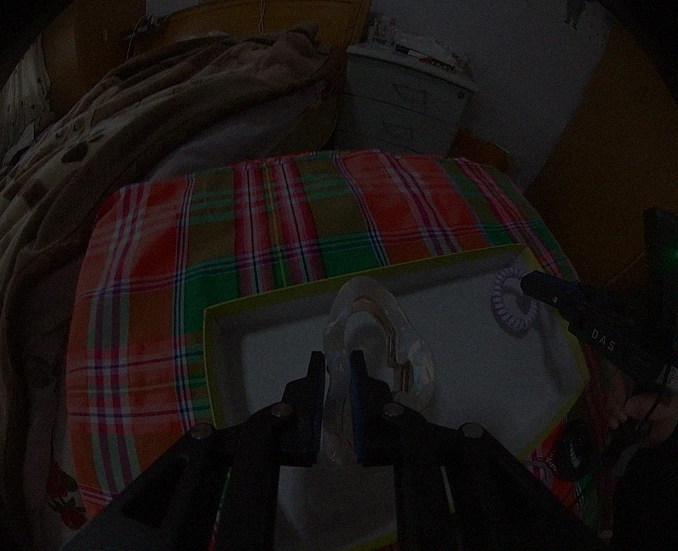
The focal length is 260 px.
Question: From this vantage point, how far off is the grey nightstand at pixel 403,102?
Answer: About 63.0 cm.

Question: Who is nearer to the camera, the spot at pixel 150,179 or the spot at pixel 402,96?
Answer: The spot at pixel 150,179.

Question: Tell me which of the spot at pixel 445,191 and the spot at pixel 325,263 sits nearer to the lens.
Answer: The spot at pixel 325,263.

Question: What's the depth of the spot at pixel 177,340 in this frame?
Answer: About 15.4 cm.

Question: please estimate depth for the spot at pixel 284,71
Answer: About 47.3 cm.

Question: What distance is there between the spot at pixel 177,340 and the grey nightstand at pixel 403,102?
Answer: About 84.2 cm.

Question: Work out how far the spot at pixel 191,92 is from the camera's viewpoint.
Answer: About 31.7 cm.

